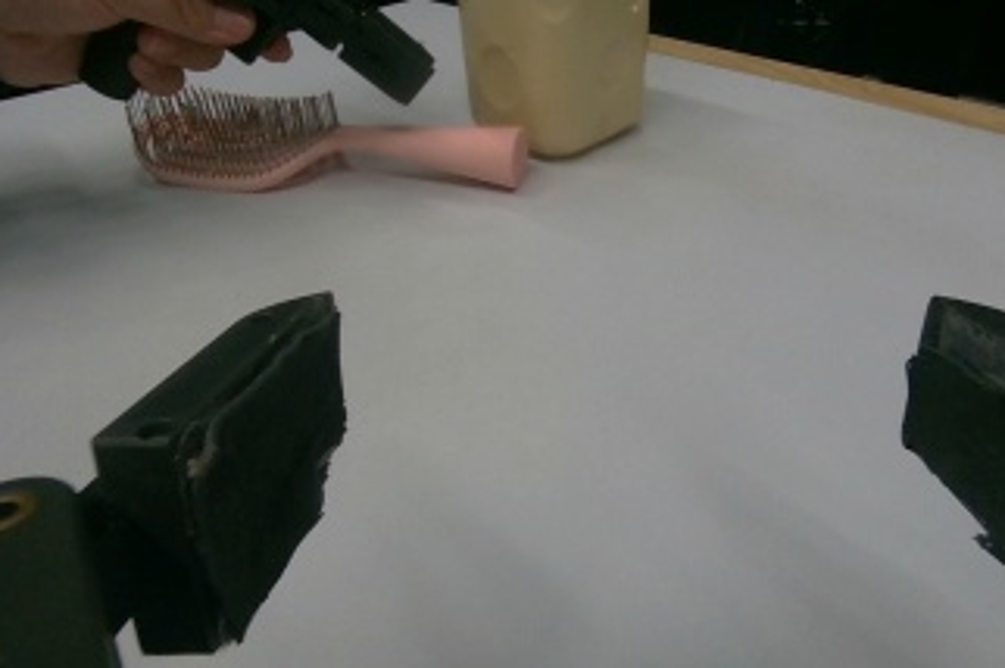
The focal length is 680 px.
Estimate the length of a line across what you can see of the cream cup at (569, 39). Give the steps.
Real size ≈ 9.7 cm
Opposite edges: (463, 39), (647, 39)
Apparent size = 647 − 463 = 184 px
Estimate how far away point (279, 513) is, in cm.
7.6
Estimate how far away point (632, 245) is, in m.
0.297
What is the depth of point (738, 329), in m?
0.249
